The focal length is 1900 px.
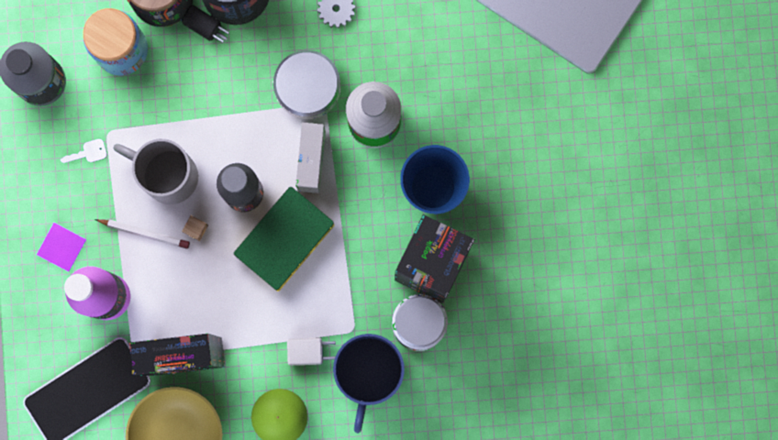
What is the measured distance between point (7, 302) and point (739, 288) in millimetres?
930

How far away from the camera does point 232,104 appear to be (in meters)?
2.435

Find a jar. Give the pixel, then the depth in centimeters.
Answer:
[115,41], 233.0 centimeters

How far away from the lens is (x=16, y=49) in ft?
7.508

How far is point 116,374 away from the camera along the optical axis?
2.396 m

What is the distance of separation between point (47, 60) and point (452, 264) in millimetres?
562

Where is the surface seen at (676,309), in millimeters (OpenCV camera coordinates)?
(365, 114, 2413)

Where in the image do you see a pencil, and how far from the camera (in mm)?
(145,233), 2408 mm

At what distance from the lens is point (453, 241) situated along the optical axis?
221.9 centimetres

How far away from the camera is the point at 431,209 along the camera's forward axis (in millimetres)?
2379

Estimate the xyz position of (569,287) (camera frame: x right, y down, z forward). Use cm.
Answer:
(22.9, 8.6, 241.5)

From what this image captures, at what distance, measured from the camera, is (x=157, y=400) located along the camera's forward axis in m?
2.387

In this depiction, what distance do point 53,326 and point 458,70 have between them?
61.1cm

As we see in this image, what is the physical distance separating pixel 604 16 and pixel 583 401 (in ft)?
1.611

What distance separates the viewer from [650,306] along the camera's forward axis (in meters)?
2.413

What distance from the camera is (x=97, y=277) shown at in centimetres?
224.6
